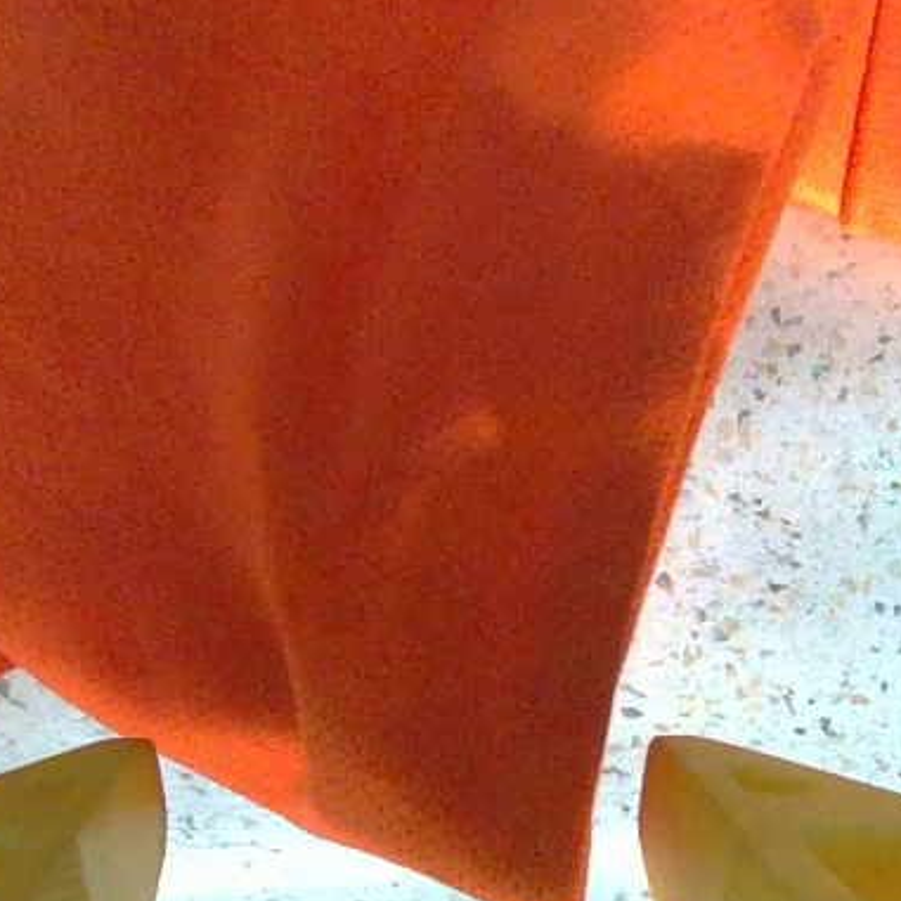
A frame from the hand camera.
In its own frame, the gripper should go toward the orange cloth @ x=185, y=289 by 2.8 centimetres to the left and 3.6 centimetres up.
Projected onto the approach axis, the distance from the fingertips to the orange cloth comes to 5.0 centimetres.
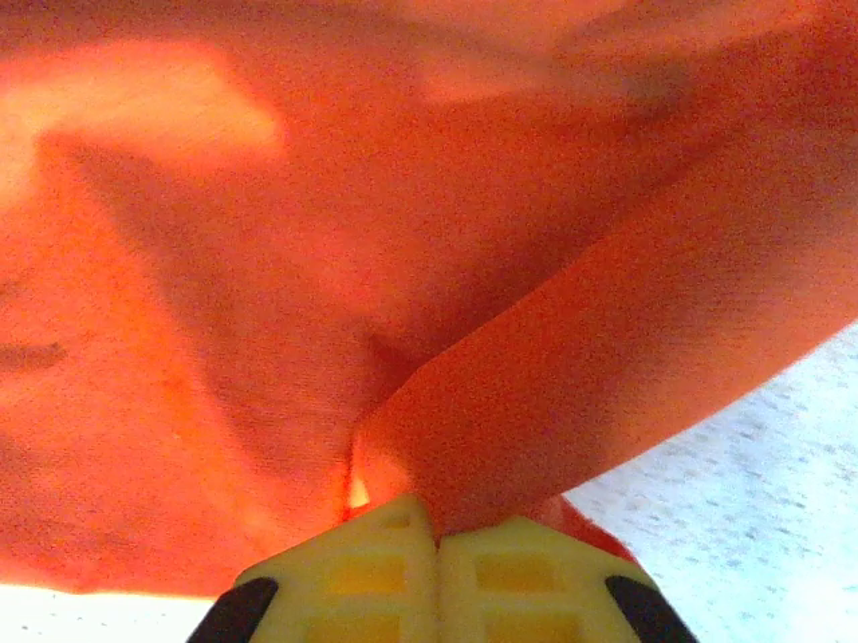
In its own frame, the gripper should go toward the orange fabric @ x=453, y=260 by 0.6 centimetres to the right and 1.4 centimetres up.
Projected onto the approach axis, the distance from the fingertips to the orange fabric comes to 10.0 centimetres.
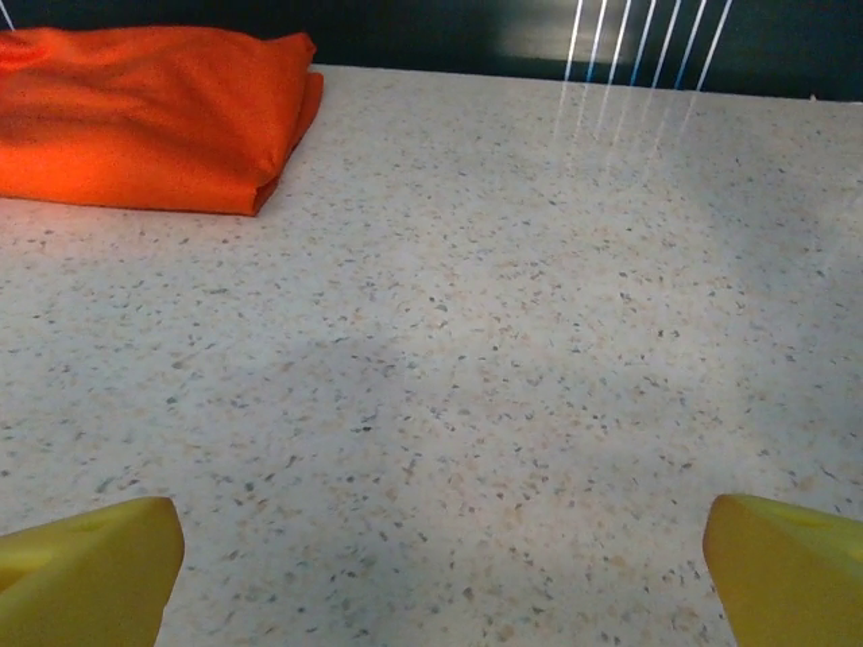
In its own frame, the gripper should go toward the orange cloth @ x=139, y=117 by 16.5 centimetres to the left and 4.9 centimetres up.
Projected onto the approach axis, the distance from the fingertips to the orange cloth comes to 24.2 centimetres.
